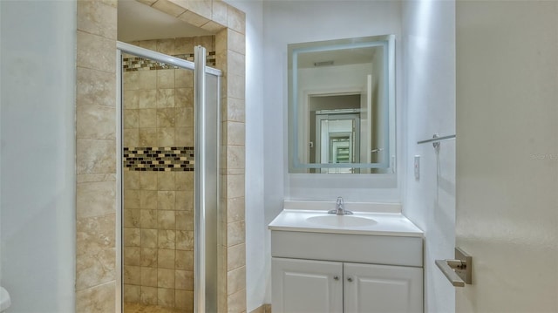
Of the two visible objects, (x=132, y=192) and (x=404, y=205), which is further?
(x=404, y=205)

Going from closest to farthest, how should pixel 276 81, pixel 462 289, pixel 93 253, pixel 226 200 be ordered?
1. pixel 462 289
2. pixel 93 253
3. pixel 226 200
4. pixel 276 81

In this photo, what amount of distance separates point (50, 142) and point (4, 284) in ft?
1.66

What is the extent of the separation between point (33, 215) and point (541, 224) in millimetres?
1409

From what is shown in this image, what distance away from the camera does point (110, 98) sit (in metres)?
1.25

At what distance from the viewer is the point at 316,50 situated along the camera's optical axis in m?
2.09

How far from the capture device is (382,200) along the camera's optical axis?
6.61 ft

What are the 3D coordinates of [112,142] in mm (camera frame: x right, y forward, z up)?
(-763, 1258, 64)

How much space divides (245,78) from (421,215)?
1430mm

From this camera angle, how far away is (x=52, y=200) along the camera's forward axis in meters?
1.06

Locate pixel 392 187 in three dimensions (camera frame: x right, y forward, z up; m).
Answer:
(0.83, 2.00, -0.23)

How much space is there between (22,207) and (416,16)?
2.05 m

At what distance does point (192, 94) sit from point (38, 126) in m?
0.69

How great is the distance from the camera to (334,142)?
207 cm

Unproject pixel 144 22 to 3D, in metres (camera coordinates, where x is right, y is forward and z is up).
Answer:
(-0.99, 2.02, 0.99)

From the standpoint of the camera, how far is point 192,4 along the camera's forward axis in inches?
63.8

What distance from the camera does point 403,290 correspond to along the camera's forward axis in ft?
4.85

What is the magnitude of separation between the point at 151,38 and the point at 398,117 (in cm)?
204

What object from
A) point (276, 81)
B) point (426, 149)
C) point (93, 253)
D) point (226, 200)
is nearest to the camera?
point (93, 253)

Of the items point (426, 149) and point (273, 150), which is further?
point (273, 150)

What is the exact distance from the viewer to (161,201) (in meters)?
1.63

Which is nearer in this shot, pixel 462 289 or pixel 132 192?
pixel 462 289

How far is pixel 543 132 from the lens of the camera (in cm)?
39
